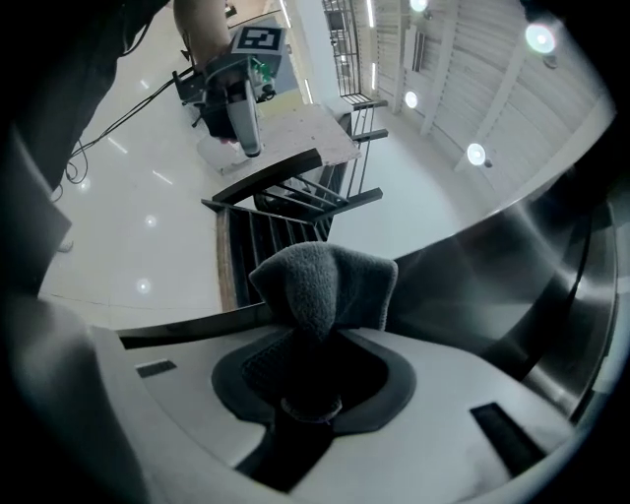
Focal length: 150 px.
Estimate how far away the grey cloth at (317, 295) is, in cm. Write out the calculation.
Actual size ≈ 6.9 cm
Endpoints: (308, 335), (331, 244)
Apparent size = √((331 − 308)² + (335 − 244)²) = 94 px
Distance = focal length × actual size / apparent size = 150 × 6.9 / 94 = 11.0 cm
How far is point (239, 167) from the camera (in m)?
1.83
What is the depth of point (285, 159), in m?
1.38
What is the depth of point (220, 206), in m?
1.45
